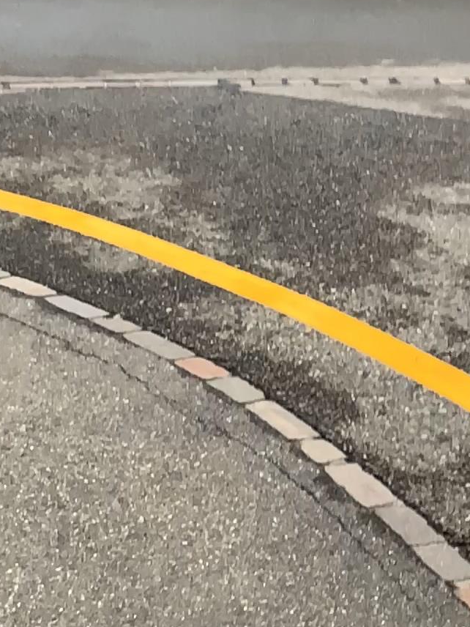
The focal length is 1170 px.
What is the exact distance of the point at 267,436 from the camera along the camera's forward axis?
313 cm

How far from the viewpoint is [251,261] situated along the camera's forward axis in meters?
4.30

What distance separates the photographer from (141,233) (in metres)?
4.51

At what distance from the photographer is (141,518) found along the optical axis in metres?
2.78

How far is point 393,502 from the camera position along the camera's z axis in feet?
9.37

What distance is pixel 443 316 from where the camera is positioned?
3871 millimetres

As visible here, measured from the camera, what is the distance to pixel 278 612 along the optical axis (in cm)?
247

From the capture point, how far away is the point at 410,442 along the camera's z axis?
3.14 meters
